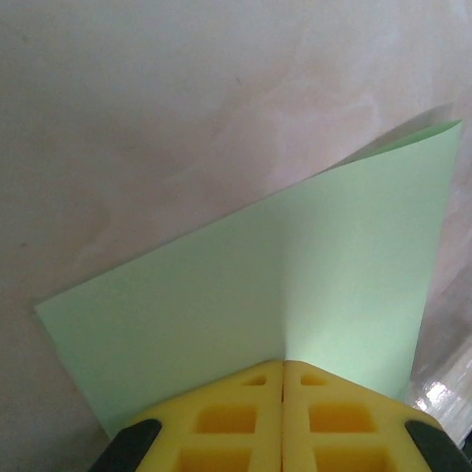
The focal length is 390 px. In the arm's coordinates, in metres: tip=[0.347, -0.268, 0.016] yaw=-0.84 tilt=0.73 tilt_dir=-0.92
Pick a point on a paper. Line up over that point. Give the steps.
Paper: at (312, 275)
Where the gripper would land: (277, 376)
Offset right in the picture ≈ 0.010 m
Offset up in the picture ≈ 0.026 m
Picture right, in the arm's axes = (cos(yaw), sin(yaw)) = (cos(-0.84), sin(-0.84)) = (0.667, -0.745)
Picture up, in the arm's axes = (-sin(yaw), cos(yaw)) = (0.745, 0.667)
Move = offset right × picture right + offset up × picture up = 0.010 × (0.667, -0.745) + 0.026 × (0.745, 0.667) = (0.026, 0.010) m
Goal = tip + move = (0.347, -0.268) + (0.026, 0.010) = (0.373, -0.258) m
Distance to move = √(0.026² + 0.010²) = 0.028 m
Lined up to begin with (within 0.02 m)? 0.028 ≥ 0.02, so no
